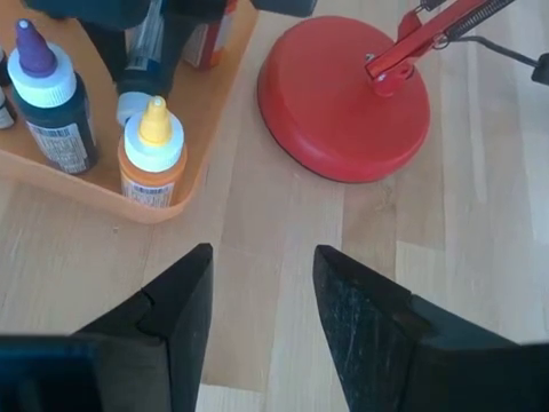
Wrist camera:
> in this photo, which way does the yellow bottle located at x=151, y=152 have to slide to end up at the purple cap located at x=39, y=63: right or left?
left
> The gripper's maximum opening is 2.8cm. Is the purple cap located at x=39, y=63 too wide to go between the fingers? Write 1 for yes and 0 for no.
0
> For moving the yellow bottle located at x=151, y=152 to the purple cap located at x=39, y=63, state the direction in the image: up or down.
up
